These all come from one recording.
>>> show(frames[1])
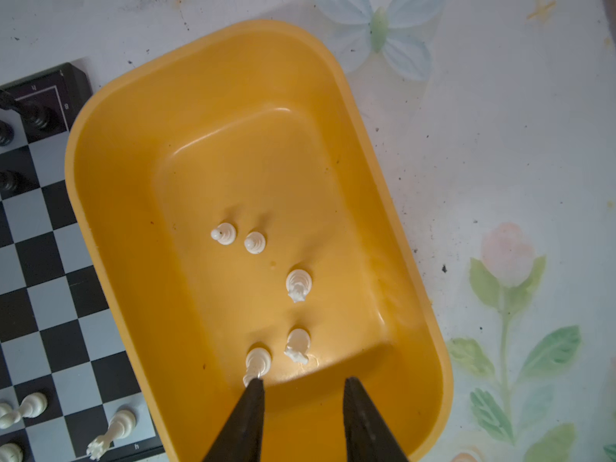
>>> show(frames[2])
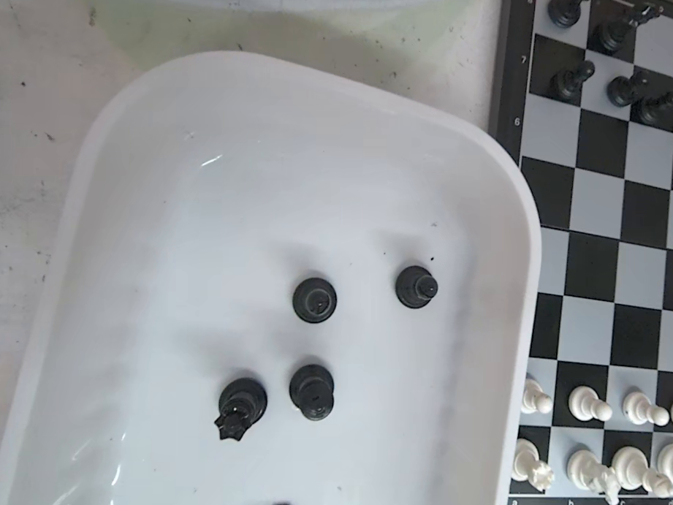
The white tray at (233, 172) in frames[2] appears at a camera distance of 243 millimeters.
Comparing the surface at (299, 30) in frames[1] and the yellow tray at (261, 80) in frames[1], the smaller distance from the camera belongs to the surface at (299, 30) in frames[1].
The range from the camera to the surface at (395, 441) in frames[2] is 241 millimeters.
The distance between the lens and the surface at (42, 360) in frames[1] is 189 millimeters.
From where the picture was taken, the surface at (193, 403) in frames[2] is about 239 millimeters away.
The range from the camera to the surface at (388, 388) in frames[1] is 182 millimeters.
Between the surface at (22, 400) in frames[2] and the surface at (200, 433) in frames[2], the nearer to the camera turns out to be the surface at (22, 400) in frames[2].
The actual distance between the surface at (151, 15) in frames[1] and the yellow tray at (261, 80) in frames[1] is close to 121 millimeters.
